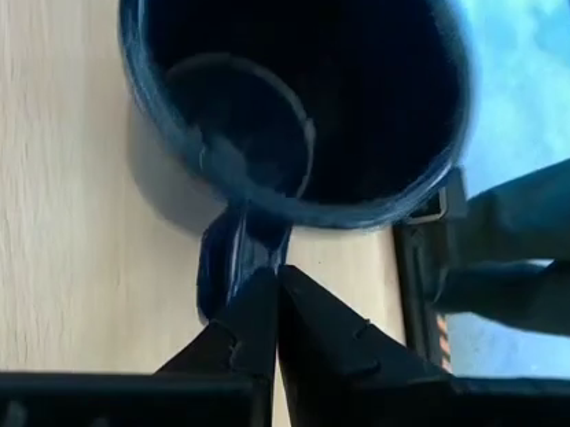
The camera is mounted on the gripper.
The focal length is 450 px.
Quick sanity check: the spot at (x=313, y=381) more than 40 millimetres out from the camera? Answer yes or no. yes
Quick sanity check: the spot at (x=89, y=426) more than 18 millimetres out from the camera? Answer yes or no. yes
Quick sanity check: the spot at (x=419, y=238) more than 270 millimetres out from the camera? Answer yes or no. yes
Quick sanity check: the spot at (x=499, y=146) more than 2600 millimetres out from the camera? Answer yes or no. no
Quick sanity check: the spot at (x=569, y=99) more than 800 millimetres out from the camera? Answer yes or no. yes
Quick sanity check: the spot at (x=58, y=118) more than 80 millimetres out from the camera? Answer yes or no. yes
